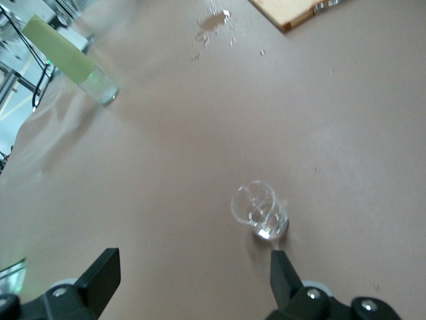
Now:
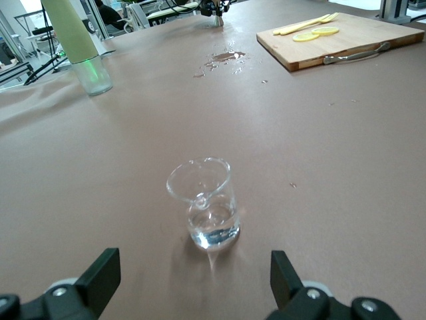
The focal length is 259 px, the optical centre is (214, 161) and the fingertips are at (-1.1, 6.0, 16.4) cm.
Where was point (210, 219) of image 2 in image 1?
[263, 215]
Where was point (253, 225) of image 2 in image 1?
[296, 212]
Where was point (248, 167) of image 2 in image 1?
[277, 160]
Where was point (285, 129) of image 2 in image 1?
[297, 111]
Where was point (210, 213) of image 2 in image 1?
[262, 211]
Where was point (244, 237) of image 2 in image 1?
[293, 222]
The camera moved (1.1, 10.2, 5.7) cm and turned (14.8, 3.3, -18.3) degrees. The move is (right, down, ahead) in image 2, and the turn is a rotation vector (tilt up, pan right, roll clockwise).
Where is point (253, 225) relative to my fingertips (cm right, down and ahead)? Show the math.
Same point in image 1: (296, 212)
Lens distortion: small
With the camera's turn undone = (296, 212) rotated by (-14.8, -3.3, 18.3) degrees = (255, 308)
Disparity in y = 308 − 225 = 83 px
Pixels from centre = 308 − 161 = 147 px
Depth = (focal length × move down − pixels from centre × move ahead) ÷ disparity = (259 × 10.2 − 147 × 5.7) ÷ 83 = (2641.8 − 837.9) ÷ 83 = 1803.9 ÷ 83 = 21.7 cm
Right of the camera = (x − centre x) × depth ÷ focal length = (253 − 214) × 21.7 ÷ 259 = 3.3 cm
Down from the camera = (y − centre y) × depth ÷ focal length = (225 − 161) × 21.7 ÷ 259 = 5.4 cm
From the fingertips = (right, down, depth) − fingertips = (3.3, 5.4, 21.7) − (-1.1, 6.0, 16.4) = (4.4, -0.6, 5.3) cm
Would the fingertips close on that exact spot? no
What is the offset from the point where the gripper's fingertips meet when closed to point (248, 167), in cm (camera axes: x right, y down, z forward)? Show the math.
Same point in image 1: (277, 160)
Lens distortion: small
With the camera's turn undone = (277, 160) rotated by (-14.8, -3.3, 18.3) degrees = (250, 245)
Disparity in y = 245 − 167 = 78 px
Pixels from centre = 245 − 161 = 84 px
Depth = (focal length × move down − pixels from centre × move ahead) ÷ disparity = (259 × 10.2 − 84 × 5.7) ÷ 78 = (2641.8 − 478.8) ÷ 78 = 2163 ÷ 78 = 27.7 cm
Right of the camera = (x − centre x) × depth ÷ focal length = (248 − 214) × 27.7 ÷ 259 = 3.6 cm
Down from the camera = (y − centre y) × depth ÷ focal length = (167 − 161) × 27.7 ÷ 259 = 0.6 cm
From the fingertips = (right, down, depth) − fingertips = (3.6, 0.6, 27.7) − (-1.1, 6.0, 16.4) = (4.7, -5.4, 11.3) cm
Would the fingertips close on that exact spot? no
